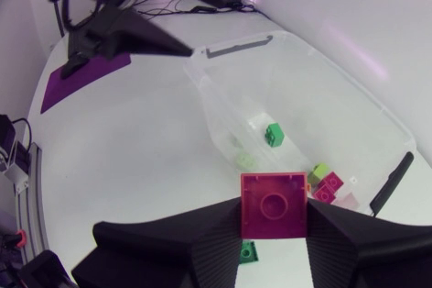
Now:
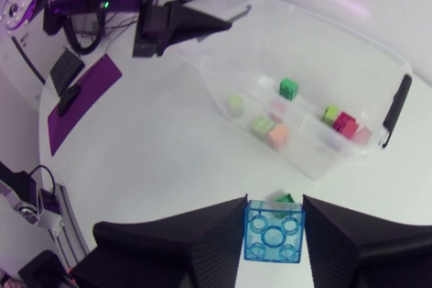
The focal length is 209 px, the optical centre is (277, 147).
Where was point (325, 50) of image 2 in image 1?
[332, 105]
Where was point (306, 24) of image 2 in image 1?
[321, 72]
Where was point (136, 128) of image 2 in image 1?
[124, 122]
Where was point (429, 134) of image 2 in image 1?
[414, 212]
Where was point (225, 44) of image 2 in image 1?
[232, 69]
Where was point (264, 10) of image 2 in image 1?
[283, 45]
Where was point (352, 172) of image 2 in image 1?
hidden
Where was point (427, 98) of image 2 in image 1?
[422, 175]
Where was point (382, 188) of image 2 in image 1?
hidden
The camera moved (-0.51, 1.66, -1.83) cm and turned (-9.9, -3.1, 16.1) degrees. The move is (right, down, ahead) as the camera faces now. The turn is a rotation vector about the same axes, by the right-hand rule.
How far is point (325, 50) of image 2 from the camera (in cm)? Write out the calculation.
Same point in image 1: (332, 105)
Lens distortion: too large to triangulate
Depth ≈ 30.7 cm
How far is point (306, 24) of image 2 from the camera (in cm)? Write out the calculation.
Same point in image 1: (321, 72)
Lens distortion: too large to triangulate
Depth ≈ 29.1 cm
